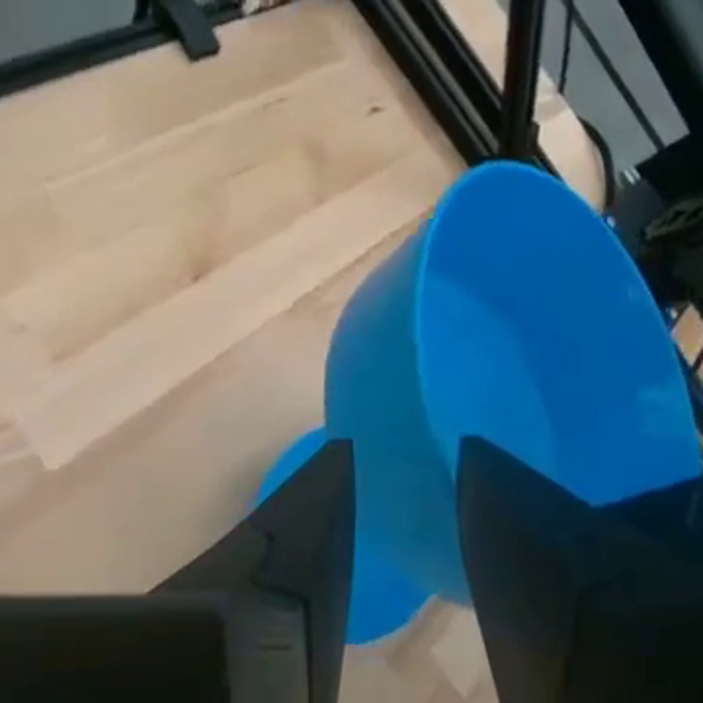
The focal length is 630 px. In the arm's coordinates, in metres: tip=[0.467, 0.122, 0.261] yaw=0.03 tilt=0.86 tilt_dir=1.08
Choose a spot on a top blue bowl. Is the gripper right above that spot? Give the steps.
Top blue bowl: pixel (500, 344)
Where the gripper would land: (115, 547)
Error right in the picture ≈ 0.078 m
Error up in the picture ≈ 0.056 m
Picture right, in the arm's axes = (cos(yaw), sin(yaw)) = (cos(0.03), sin(0.03)) = (1.000, 0.030)
Picture up, in the arm's axes = (-sin(yaw), cos(yaw)) = (-0.030, 1.000)
Move = error right · picture right + error up · picture up = 0.078 · (1.000, 0.030) + 0.056 · (-0.030, 1.000) = (0.076, 0.058) m
New position = tip + move = (0.467, 0.122) + (0.076, 0.058) = (0.543, 0.180) m
Length of the move = √(0.076² + 0.058²) = 0.096 m
Lined up (within 0.02 m)? 0.096 ≥ 0.02, so no
